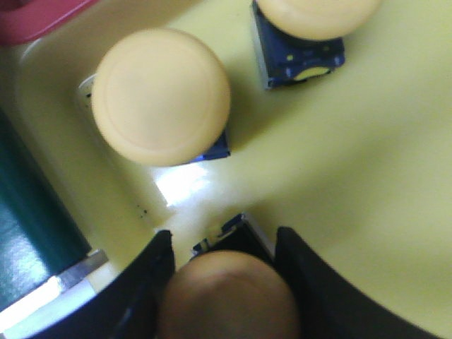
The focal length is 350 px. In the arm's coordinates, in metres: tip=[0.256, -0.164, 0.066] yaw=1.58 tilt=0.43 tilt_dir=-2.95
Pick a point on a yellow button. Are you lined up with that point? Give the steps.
Yellow button: pixel (227, 296)
Spot straight below the gripper: (232, 257)
Gap right in the image ≈ 0.001 m
Gap up in the image ≈ -0.002 m
Image right, in the arm's axes = (cos(yaw), sin(yaw)) = (cos(1.58), sin(1.58)) = (-0.009, 1.000)
Image up, in the arm's axes = (-sin(yaw), cos(yaw)) = (-1.000, -0.009)
Move = gap right × image right + gap up × image up = 0.001 × (-0.009, 1.000) + (-0.002) × (-1.000, -0.009) = (0.002, 0.001) m
Target = tip + move = (0.256, -0.164) + (0.002, 0.001) = (0.258, -0.163) m
Length of the move = √(0.002² + 0.001²) = 0.002 m
Lined up (within 0.02 m)? 0.002 < 0.02, so yes
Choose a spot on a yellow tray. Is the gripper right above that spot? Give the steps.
Yellow tray: pixel (367, 177)
Spot straight below the gripper: (232, 257)
Gap right in the image ≈ 0.061 m
Gap up in the image ≈ 0.026 m
Image right, in the arm's axes = (cos(yaw), sin(yaw)) = (cos(1.58), sin(1.58)) = (-0.009, 1.000)
Image up, in the arm's axes = (-sin(yaw), cos(yaw)) = (-1.000, -0.009)
Move = gap right × image right + gap up × image up = 0.061 × (-0.009, 1.000) + 0.026 × (-1.000, -0.009) = (-0.027, 0.061) m
Target = tip + move = (0.256, -0.164) + (-0.027, 0.061) = (0.229, -0.103) m
Length of the move = √((-0.027)² + 0.061²) = 0.067 m
Lined up (within 0.02 m)? 0.067 ≥ 0.02, so no
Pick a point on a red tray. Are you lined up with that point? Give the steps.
Red tray: pixel (34, 15)
Spot straight below the gripper: (232, 257)
Gap right in the image ≈ -0.081 m
Gap up in the image ≈ 0.096 m
Image right, in the arm's axes = (cos(yaw), sin(yaw)) = (cos(1.58), sin(1.58)) = (-0.009, 1.000)
Image up, in the arm's axes = (-sin(yaw), cos(yaw)) = (-1.000, -0.009)
Move = gap right × image right + gap up × image up = -0.081 × (-0.009, 1.000) + 0.096 × (-1.000, -0.009) = (-0.095, -0.082) m
Target = tip + move = (0.256, -0.164) + (-0.095, -0.082) = (0.161, -0.246) m
Length of the move = √((-0.095)² + (-0.082)²) = 0.125 m
Lined up (within 0.02 m)? 0.125 ≥ 0.02, so no
